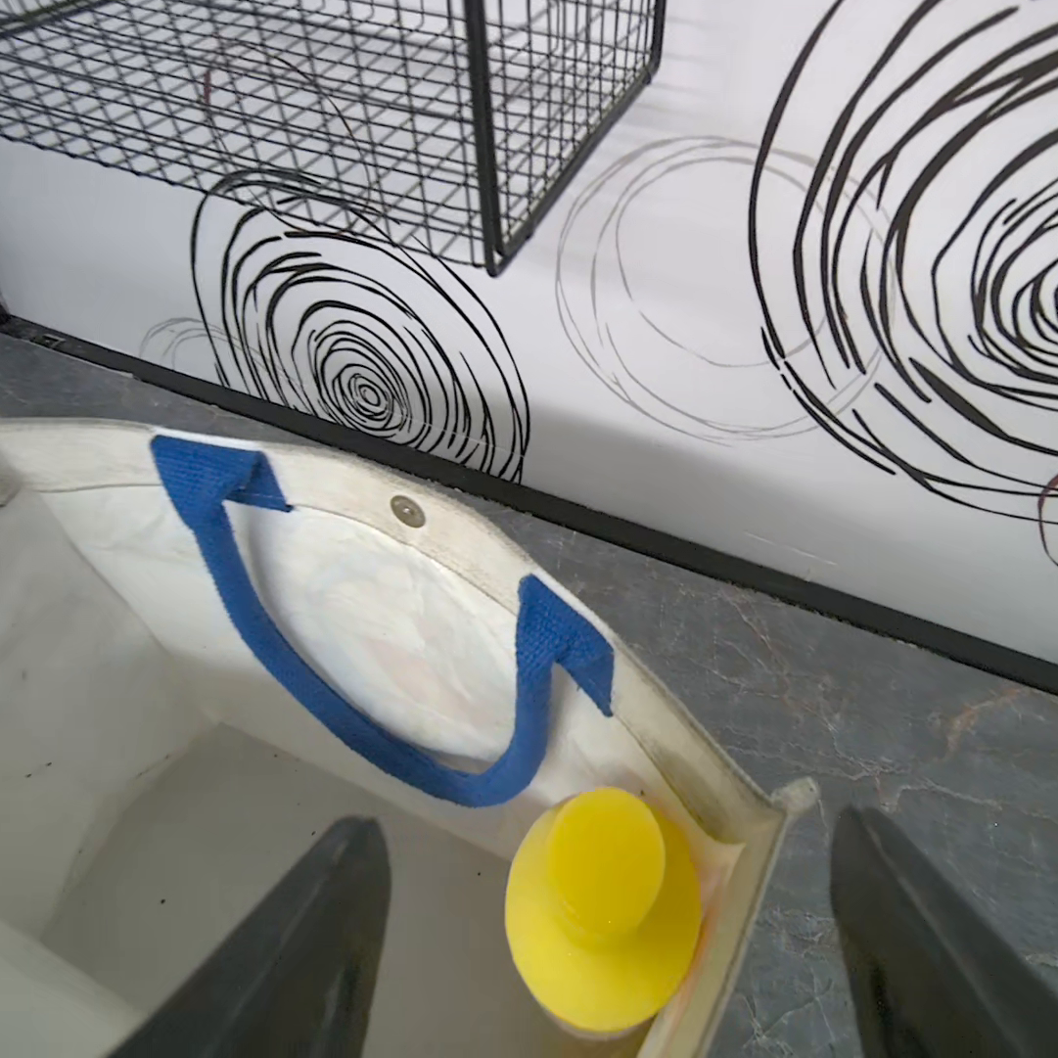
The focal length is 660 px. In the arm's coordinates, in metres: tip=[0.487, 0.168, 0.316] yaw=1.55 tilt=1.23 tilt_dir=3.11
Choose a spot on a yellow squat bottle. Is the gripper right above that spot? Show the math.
Yellow squat bottle: pixel (603, 913)
Spot straight below the gripper: (597, 946)
Gap right in the image ≈ 0.001 m
Gap up in the image ≈ 0.005 m
Image right, in the arm's axes = (cos(yaw), sin(yaw)) = (cos(1.55), sin(1.55)) = (0.021, 1.000)
Image up, in the arm's axes = (-sin(yaw), cos(yaw)) = (-1.000, 0.021)
Move = gap right × image right + gap up × image up = 0.001 × (0.021, 1.000) + 0.005 × (-1.000, 0.021) = (-0.005, 0.001) m
New position = tip + move = (0.487, 0.168) + (-0.005, 0.001) = (0.482, 0.169) m
Length of the move = √((-0.005)² + 0.001²) = 0.005 m
Lined up (within 0.02 m)? 0.005 < 0.02, so yes
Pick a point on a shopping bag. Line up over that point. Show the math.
Shopping bag: pixel (133, 648)
Spot straight below the gripper: (597, 946)
Gap right in the image ≈ -0.222 m
Gap up in the image ≈ 0.129 m
Image right, in the arm's axes = (cos(yaw), sin(yaw)) = (cos(1.55), sin(1.55)) = (0.021, 1.000)
Image up, in the arm's axes = (-sin(yaw), cos(yaw)) = (-1.000, 0.021)
Move = gap right × image right + gap up × image up = -0.222 × (0.021, 1.000) + 0.129 × (-1.000, 0.021) = (-0.134, -0.219) m
New position = tip + move = (0.487, 0.168) + (-0.134, -0.219) = (0.353, -0.051) m
Length of the move = √((-0.134)² + (-0.219)²) = 0.257 m
Lined up before moving (within 0.02 m)? 0.257 ≥ 0.02, so no
